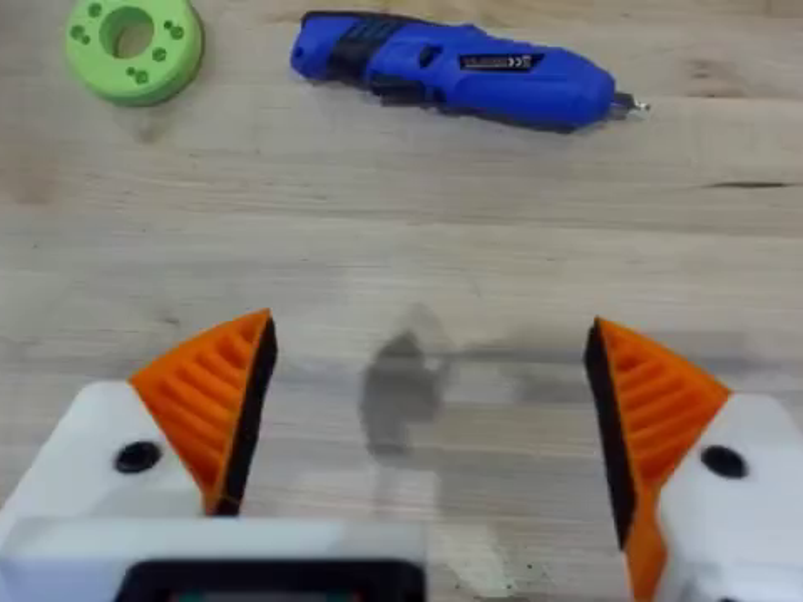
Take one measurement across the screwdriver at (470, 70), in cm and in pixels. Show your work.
Actual size ~ 22.1 cm
Edge pixels: (297, 41), (635, 98)
Size in the image = sqrt((635 - 297)**2 + (98 - 41)**2) = 343 px
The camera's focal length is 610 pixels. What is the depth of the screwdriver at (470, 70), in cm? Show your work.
Distance = focal length * actual size / size in the image = 610 * 22.1 / 343 = 39.3 cm
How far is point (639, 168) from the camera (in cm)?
40.1
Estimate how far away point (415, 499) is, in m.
0.387
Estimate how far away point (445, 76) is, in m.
0.372
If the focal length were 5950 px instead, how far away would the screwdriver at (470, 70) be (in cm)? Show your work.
Distance = focal length * actual size / size in the image = 5950 * 22.1 / 343 = 383.4 cm
